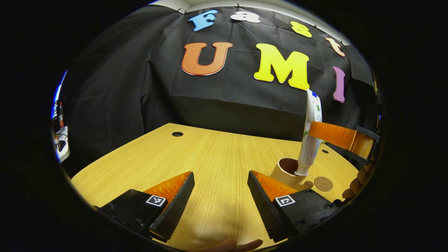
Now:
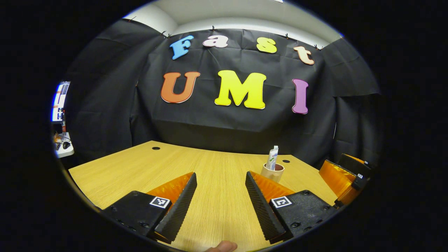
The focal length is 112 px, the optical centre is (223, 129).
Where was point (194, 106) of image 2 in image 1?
[227, 80]
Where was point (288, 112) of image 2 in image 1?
[330, 99]
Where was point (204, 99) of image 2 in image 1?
[240, 72]
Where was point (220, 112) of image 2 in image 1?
[261, 89]
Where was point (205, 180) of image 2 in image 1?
hidden
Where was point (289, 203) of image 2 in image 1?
on the gripper
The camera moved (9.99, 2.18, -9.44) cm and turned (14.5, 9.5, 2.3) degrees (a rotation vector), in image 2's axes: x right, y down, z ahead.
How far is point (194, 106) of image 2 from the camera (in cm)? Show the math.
In image 1: (227, 80)
Lens distortion: too large to triangulate
Depth by eye ~ 62.8 cm
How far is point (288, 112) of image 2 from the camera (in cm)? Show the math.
In image 1: (330, 99)
Lens distortion: too large to triangulate
Depth by eye ~ 62.0 cm
